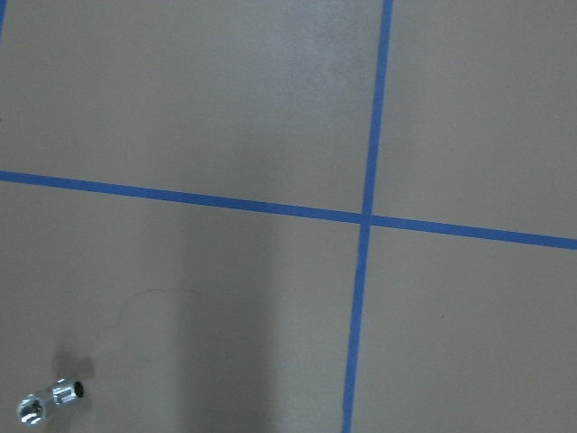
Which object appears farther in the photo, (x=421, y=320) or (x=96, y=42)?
(x=96, y=42)

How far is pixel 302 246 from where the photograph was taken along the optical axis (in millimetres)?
412

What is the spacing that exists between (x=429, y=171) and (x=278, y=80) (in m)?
0.178

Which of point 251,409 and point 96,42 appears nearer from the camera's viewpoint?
point 251,409

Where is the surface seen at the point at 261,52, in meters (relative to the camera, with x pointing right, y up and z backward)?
(-0.028, 0.166, -0.426)

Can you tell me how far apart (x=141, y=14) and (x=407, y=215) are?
1.122 ft

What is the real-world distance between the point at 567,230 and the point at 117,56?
1.590 feet

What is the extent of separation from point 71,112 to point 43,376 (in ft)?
0.875

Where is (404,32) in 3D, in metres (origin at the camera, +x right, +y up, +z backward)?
(0.118, 0.185, -0.423)

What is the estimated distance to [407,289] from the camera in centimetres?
40.6

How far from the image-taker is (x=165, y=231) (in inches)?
16.39

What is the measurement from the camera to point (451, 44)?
0.421 meters

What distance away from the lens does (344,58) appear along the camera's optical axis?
423 mm

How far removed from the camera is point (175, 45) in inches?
16.87

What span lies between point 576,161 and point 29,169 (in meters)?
0.550

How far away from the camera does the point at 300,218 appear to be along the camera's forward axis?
1.357 feet

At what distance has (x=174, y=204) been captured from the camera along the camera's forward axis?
1.371 ft

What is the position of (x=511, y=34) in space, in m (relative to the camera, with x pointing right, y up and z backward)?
(0.226, 0.183, -0.420)

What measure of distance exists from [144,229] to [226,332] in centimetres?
13.1

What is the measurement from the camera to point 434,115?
0.416m
